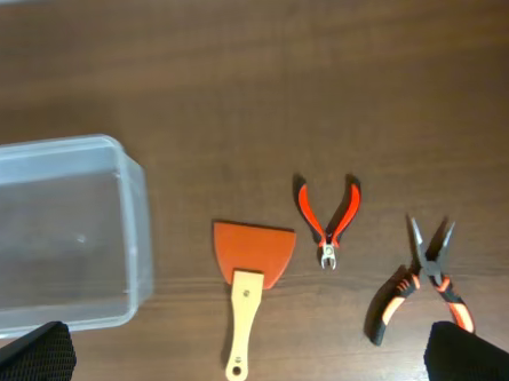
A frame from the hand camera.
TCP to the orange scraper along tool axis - 308 mm.
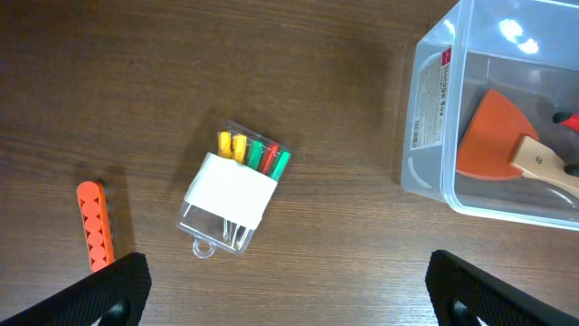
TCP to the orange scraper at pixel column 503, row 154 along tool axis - 213 mm.
